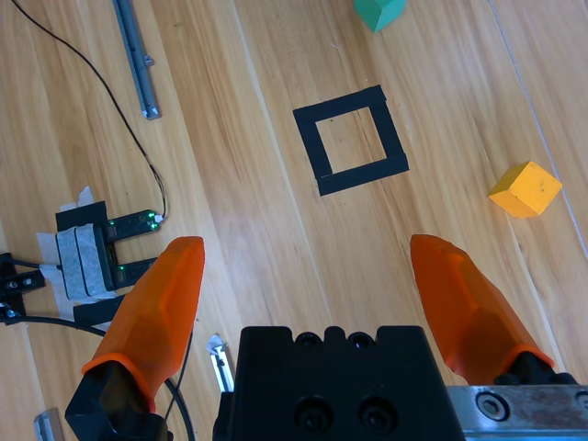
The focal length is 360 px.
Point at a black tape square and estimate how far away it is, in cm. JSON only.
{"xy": [339, 102], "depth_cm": 40.2}
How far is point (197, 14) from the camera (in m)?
0.412
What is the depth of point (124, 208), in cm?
39.2
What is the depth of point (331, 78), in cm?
40.5
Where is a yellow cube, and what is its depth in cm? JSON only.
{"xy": [525, 188], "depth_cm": 35.3}
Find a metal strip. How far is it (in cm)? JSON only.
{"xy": [134, 55], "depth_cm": 39.3}
